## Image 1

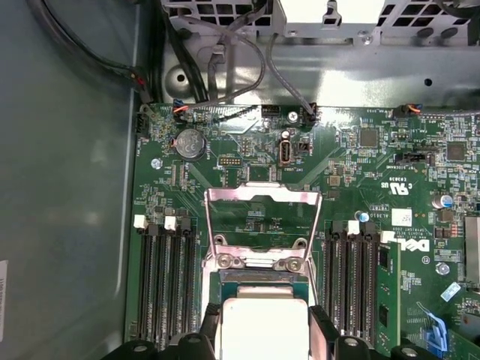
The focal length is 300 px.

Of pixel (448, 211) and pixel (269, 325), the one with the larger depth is pixel (448, 211).
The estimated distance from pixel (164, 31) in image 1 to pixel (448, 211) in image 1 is 243 millimetres.
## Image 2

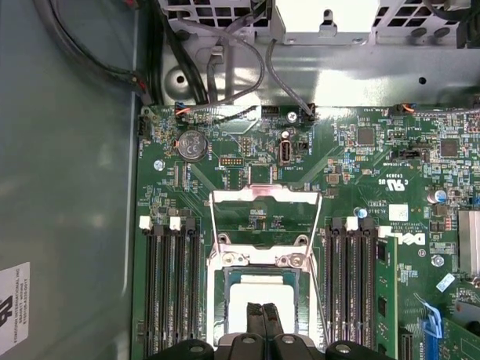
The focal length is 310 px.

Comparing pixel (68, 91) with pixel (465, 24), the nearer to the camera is pixel (68, 91).
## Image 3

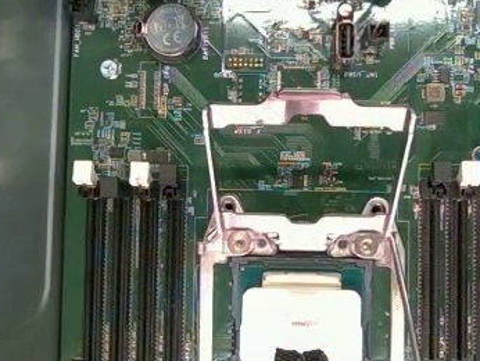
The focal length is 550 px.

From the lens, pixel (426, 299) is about 199 millimetres away.
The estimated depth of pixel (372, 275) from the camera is 201 millimetres.
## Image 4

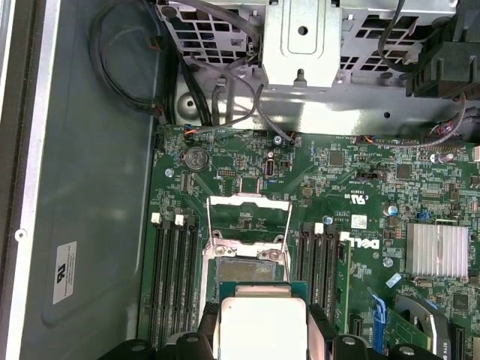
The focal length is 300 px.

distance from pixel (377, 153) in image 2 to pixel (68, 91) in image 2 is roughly 193 millimetres
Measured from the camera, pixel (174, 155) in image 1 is 210 millimetres away.
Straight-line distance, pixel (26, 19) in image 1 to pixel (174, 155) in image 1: 112 millimetres.
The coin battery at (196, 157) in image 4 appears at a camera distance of 262 millimetres.
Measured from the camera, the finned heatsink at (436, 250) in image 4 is 240 millimetres away.
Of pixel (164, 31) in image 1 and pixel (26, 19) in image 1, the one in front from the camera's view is pixel (26, 19) in image 1.
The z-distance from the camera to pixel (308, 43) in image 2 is 152 millimetres.
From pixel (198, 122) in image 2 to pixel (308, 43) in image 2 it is 100 millimetres.
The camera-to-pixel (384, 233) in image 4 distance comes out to 252 millimetres.
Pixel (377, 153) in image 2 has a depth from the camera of 217 millimetres.
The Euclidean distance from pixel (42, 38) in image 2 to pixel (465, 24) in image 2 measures 213 millimetres.
